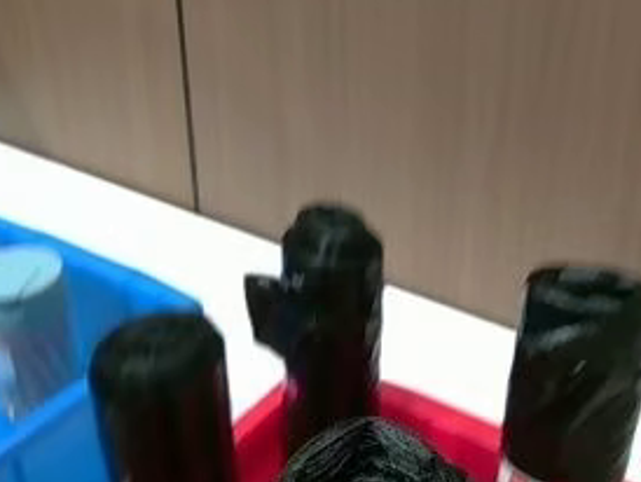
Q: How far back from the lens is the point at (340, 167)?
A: Approximately 58.5 centimeters.
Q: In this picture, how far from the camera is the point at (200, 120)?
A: Estimated at 64.1 centimeters.
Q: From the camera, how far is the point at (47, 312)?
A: It's roughly 45.7 centimeters from the lens.
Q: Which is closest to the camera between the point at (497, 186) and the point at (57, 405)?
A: Going with the point at (57, 405).
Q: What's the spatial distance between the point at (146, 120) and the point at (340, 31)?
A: The distance is about 19.5 centimeters.
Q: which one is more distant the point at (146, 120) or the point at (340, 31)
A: The point at (146, 120) is the more distant one.
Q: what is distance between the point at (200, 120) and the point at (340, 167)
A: About 11.7 centimeters.
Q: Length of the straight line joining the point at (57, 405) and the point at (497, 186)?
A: I get 26.8 centimeters.
